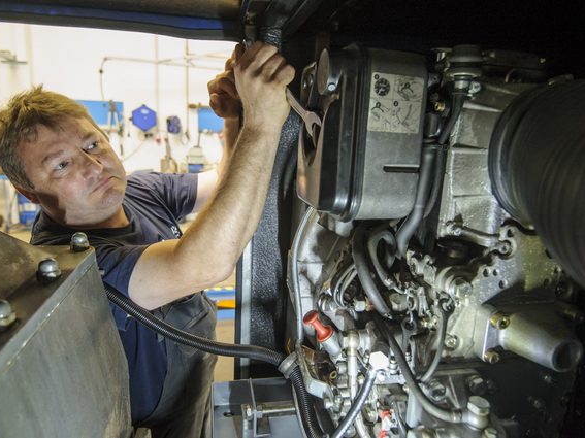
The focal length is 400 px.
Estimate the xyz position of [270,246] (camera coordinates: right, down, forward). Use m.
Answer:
(-0.07, 0.09, 1.24)

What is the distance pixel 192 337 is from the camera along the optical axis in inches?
38.5

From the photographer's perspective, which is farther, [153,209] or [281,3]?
[153,209]

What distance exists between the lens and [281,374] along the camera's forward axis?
1.29 meters

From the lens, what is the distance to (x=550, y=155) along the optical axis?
45cm

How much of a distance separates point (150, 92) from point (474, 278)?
166 inches

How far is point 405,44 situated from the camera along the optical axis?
1.05 m

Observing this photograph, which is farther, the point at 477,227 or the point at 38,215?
the point at 38,215

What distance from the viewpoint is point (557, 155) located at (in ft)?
1.42

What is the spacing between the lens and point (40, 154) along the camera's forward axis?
3.74ft

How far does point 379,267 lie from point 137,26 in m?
0.86

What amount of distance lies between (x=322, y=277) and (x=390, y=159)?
1.52 ft

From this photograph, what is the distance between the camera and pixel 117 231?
1221mm

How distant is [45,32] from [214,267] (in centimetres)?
425

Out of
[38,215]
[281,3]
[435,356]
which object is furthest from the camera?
[38,215]

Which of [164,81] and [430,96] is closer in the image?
[430,96]

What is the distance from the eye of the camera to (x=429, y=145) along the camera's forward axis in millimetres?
673

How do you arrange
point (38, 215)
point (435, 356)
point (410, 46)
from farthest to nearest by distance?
point (38, 215) → point (410, 46) → point (435, 356)

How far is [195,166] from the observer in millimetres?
4068

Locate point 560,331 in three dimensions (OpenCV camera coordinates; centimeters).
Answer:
(40, 17, 58)

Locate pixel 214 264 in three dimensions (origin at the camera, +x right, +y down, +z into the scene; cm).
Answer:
(-17, 10, 90)

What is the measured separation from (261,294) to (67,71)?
12.8 feet

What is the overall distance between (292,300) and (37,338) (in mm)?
712
